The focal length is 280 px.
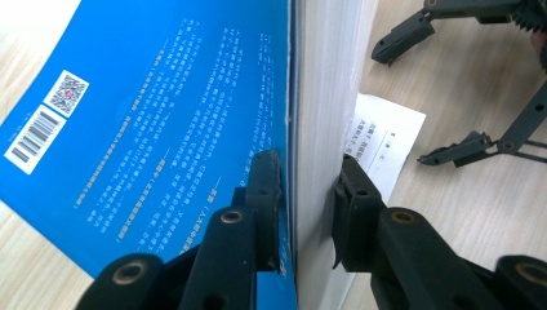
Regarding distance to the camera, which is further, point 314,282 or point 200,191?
point 200,191

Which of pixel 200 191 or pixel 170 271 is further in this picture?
pixel 200 191

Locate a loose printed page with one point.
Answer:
(387, 146)

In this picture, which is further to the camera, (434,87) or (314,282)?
(434,87)

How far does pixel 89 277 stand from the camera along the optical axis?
19.5cm

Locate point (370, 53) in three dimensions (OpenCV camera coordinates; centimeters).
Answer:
(7.7, -8.1, 22.2)

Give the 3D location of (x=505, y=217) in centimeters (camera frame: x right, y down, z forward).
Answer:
(16.2, 4.4, 19.4)

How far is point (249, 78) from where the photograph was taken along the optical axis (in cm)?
21.4

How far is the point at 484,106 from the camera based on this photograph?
0.690ft

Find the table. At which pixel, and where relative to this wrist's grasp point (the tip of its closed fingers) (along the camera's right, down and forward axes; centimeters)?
(465, 213), offset (12.5, 3.4, 8.2)

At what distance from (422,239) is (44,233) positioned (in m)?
0.24

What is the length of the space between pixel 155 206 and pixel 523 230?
0.26 meters

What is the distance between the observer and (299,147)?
8.1 centimetres

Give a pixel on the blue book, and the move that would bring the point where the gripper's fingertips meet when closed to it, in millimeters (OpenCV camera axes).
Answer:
[160, 122], offset (-96, -33, 100)

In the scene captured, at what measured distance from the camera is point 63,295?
0.632 ft

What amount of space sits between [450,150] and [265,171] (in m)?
0.14

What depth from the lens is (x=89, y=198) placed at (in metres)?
0.20

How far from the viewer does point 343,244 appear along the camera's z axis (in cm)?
8.1

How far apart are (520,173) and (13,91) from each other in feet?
1.29

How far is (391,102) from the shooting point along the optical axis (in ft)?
0.67
